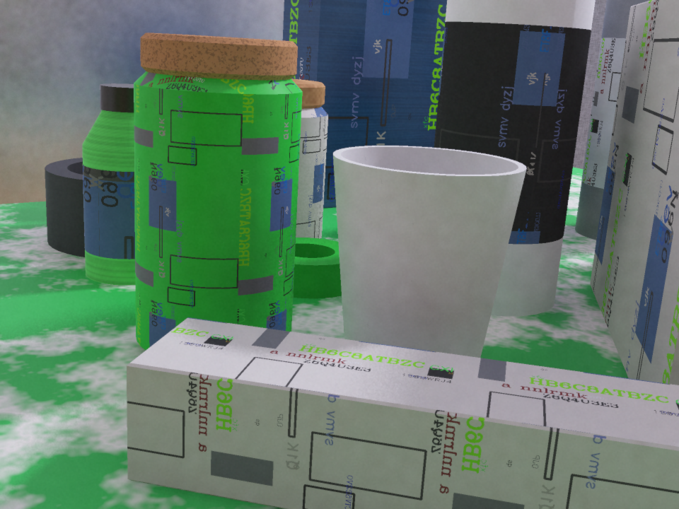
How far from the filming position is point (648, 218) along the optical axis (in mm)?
350

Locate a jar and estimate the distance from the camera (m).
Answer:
[215,182], 0.311 m

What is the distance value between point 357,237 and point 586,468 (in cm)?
12.0

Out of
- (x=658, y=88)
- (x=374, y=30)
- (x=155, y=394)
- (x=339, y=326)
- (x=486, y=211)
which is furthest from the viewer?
(x=374, y=30)

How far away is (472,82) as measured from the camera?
40.8 cm

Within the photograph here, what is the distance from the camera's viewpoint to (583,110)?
4034 millimetres

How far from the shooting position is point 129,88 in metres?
0.43

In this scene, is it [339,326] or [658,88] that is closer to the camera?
[658,88]

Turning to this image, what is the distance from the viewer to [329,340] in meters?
0.27

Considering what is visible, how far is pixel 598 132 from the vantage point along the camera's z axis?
0.61 metres

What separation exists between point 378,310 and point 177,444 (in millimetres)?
93

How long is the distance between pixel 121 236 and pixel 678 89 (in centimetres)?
28.4

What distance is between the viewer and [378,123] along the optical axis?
68.1 centimetres

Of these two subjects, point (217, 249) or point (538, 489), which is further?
point (217, 249)

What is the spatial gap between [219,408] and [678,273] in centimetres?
17.0

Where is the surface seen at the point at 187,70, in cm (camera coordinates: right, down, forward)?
(-5.7, -6.9, 30.3)

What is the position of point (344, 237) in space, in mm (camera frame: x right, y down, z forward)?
(2, -7, 308)

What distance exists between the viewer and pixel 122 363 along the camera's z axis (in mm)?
341
